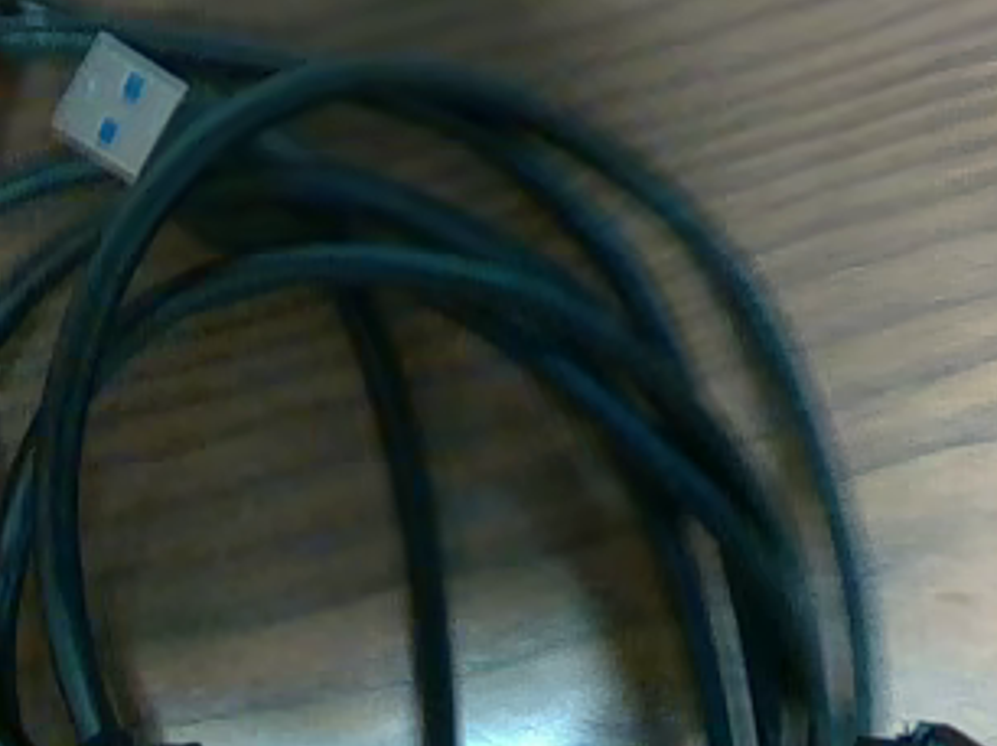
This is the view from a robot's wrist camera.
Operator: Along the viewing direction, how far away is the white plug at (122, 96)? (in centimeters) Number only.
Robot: 12.4
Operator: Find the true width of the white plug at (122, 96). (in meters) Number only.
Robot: 0.012
